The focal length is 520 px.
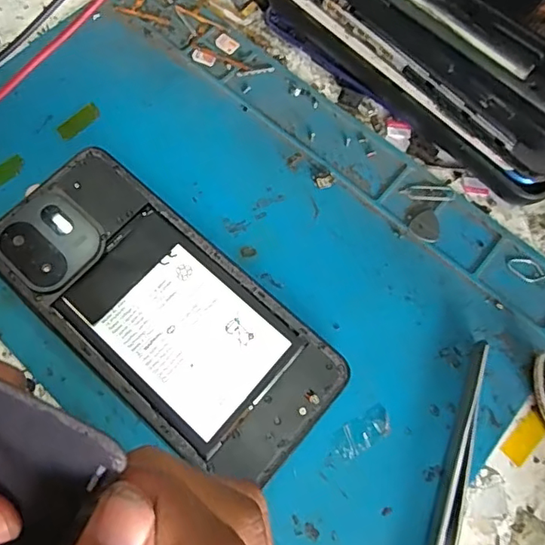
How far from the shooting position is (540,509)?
0.231 metres

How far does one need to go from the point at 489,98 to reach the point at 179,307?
157 millimetres

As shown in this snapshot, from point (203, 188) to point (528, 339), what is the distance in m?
0.162

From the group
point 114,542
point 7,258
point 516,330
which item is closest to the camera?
point 114,542

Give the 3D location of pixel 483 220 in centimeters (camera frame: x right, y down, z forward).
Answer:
(10.1, -2.6, 26.7)

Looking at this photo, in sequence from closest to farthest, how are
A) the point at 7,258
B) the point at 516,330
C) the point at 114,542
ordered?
1. the point at 114,542
2. the point at 7,258
3. the point at 516,330

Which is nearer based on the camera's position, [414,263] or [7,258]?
[7,258]

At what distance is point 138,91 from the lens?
0.264m

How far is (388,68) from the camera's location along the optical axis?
0.249 meters

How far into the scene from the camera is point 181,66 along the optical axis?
273 millimetres

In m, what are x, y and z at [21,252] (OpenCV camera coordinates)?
(-0.112, -0.009, 0.221)

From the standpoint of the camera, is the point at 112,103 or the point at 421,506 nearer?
the point at 421,506

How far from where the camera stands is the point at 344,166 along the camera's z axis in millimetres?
265

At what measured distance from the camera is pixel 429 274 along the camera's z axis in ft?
0.833

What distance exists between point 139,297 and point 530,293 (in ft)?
0.586

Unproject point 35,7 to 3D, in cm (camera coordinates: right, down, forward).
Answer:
(-13.6, -15.3, 27.7)

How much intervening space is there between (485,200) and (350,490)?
6.02 inches

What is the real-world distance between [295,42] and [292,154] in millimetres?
71

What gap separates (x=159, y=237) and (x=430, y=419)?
0.140m

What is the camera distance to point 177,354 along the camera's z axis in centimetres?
21.8

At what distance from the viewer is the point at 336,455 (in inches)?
8.77

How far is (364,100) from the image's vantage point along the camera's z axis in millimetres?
280

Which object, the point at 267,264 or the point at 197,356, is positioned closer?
the point at 197,356
